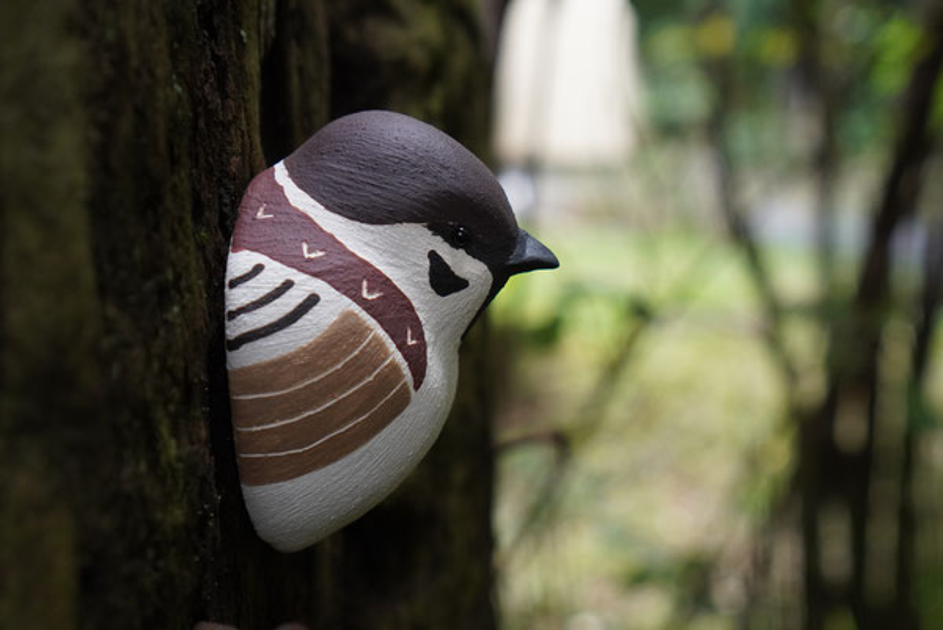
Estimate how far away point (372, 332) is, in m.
0.391
